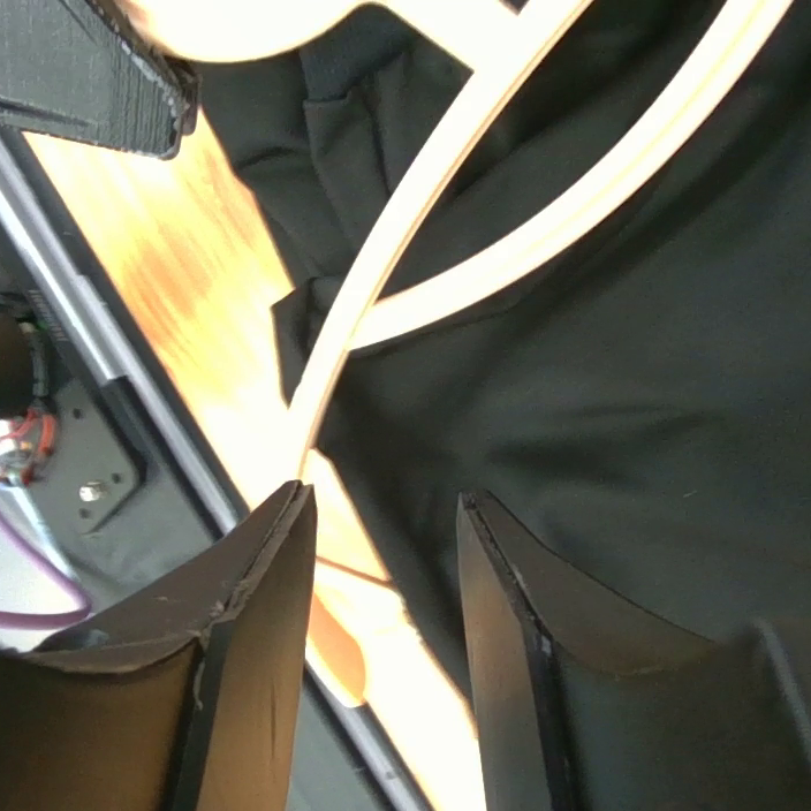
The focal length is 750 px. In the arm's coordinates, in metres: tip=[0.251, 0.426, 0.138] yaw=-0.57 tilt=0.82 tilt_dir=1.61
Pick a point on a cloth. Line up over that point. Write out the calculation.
Cloth: pixel (789, 399)
Spot straight below the gripper: (542, 409)
Offset right in the picture ≈ 0.064 m
Offset up in the picture ≈ 0.009 m
Picture right, in the arm's axes = (cos(yaw), sin(yaw)) = (cos(-0.57), sin(-0.57)) = (0.842, -0.540)
Picture up, in the arm's axes = (-sin(yaw), cos(yaw)) = (0.540, 0.842)
Move = offset right * picture right + offset up * picture up = 0.064 * (0.842, -0.540) + 0.009 * (0.540, 0.842) = (0.059, -0.027) m
Target = tip + move = (0.251, 0.426) + (0.059, -0.027) = (0.310, 0.399) m
Length of the move = sqrt(0.059^2 + (-0.027)^2) = 0.065 m
Lined up already (within 0.02 m)? 0.065 >= 0.02, so no
